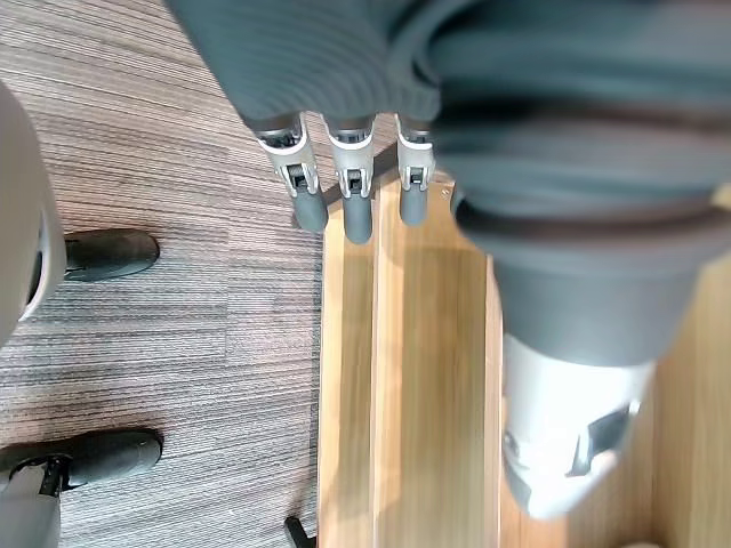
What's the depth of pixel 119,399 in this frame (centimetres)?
About 49.0 centimetres from the camera.

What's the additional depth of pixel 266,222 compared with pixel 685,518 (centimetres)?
Pixel 266,222 is farther by 29.0 centimetres.

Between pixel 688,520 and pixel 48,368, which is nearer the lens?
Should be pixel 688,520.

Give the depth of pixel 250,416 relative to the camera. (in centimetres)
It's roughly 57.1 centimetres from the lens.

